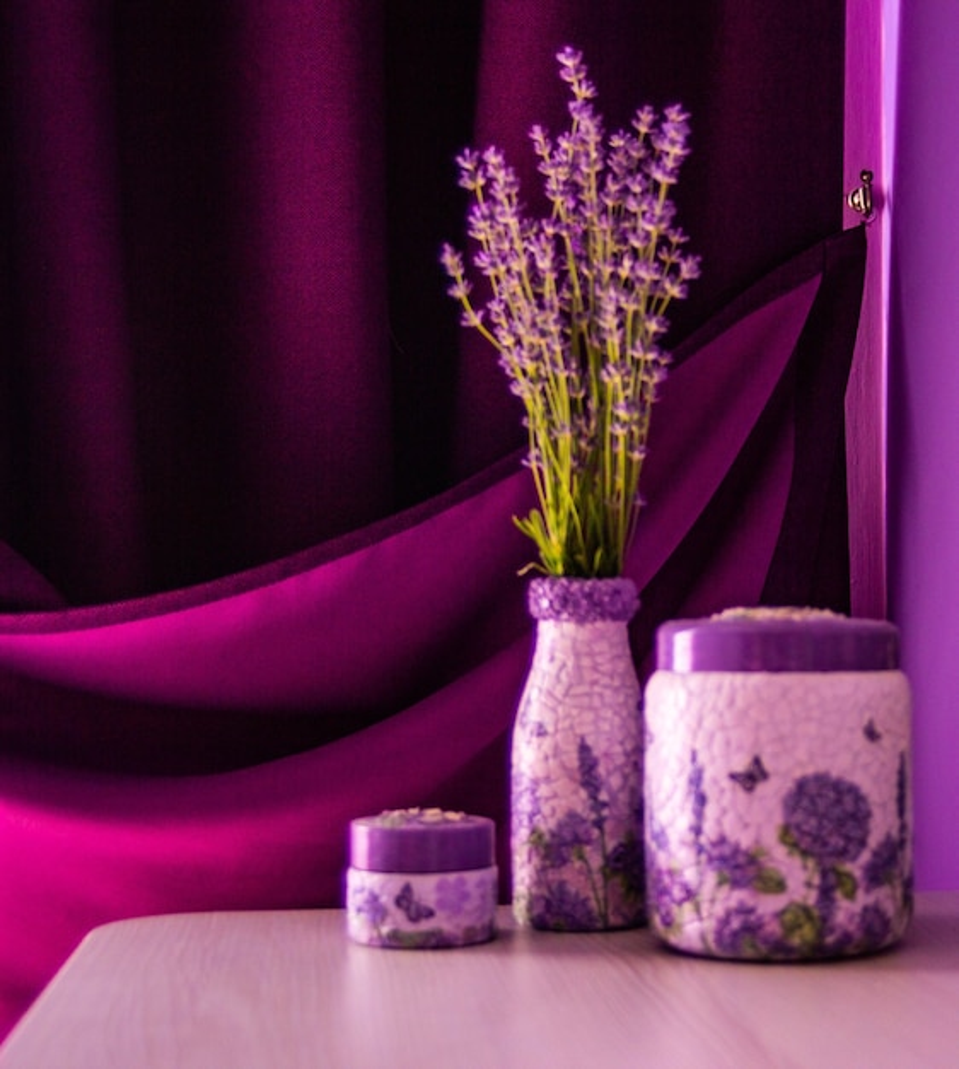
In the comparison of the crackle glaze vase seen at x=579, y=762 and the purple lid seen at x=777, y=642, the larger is the crackle glaze vase.
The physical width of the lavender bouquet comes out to 5 in.
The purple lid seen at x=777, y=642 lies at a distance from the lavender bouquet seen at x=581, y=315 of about 10 in.
